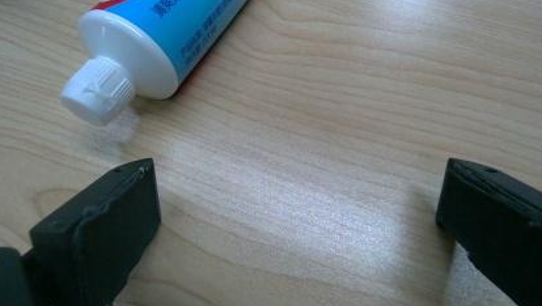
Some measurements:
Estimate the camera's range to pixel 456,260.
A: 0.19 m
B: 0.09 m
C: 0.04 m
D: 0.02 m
B: 0.09 m
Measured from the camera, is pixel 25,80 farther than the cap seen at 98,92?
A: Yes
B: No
A: Yes
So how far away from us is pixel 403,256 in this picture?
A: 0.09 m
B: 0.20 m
A: 0.09 m
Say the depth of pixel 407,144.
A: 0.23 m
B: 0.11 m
B: 0.11 m
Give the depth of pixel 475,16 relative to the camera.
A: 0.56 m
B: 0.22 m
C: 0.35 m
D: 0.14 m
D: 0.14 m
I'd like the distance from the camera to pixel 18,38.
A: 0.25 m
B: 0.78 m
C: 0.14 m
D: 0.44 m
C: 0.14 m
